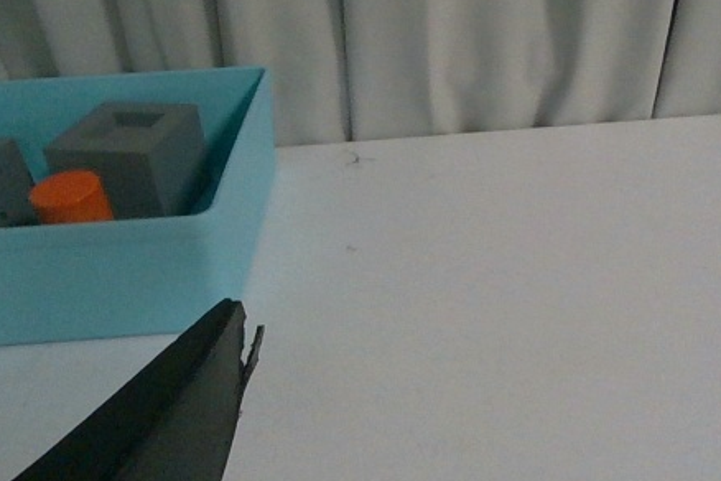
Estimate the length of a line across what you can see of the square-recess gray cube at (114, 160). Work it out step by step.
Physical size ≈ 12.2 cm
Edges: (48, 160), (203, 160)
Apparent size = 203 − 48 = 155 px
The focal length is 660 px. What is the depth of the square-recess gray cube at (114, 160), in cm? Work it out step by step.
Depth = focal length × physical size ÷ apparent size = 660 × 12.2 ÷ 155 = 51.9 cm
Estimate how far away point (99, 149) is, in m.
0.508
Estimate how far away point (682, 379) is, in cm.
42.2
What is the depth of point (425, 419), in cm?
40.1
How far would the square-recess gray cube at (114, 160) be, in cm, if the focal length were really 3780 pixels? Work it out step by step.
Depth = focal length × physical size ÷ apparent size = 3780 × 12.2 ÷ 155 = 297.5 cm
